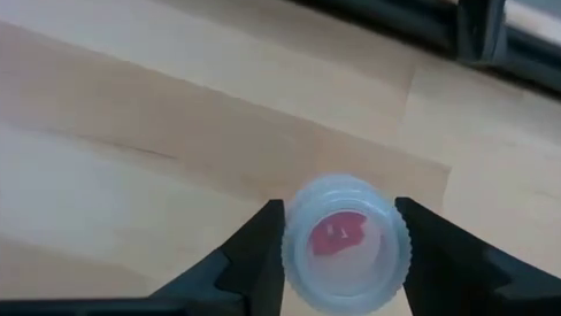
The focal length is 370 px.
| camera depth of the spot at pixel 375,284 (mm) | 84 |
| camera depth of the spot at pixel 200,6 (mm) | 179 |
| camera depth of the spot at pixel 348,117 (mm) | 181 |
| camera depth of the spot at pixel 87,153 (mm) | 173 |
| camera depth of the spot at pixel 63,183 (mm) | 172 |
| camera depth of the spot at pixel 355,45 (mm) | 183 |
